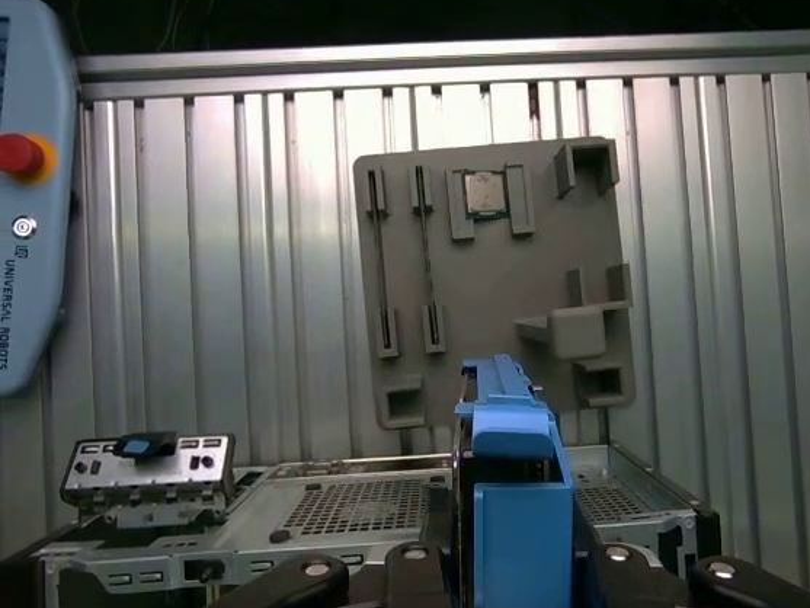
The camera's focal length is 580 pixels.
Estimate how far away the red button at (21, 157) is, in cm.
40.6
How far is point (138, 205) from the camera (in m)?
0.453
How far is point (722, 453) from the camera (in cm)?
46.8
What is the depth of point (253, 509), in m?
0.339
